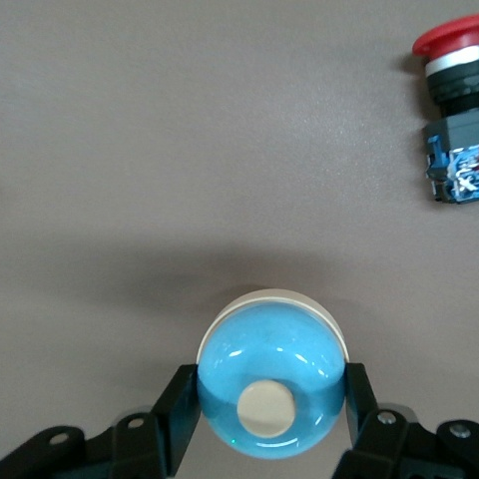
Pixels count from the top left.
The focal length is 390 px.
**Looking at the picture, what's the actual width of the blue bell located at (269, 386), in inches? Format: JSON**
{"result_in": 2.1}

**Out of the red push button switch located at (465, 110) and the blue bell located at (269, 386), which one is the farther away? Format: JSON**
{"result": "red push button switch"}

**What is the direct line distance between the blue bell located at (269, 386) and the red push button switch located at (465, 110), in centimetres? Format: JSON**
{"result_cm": 14.4}

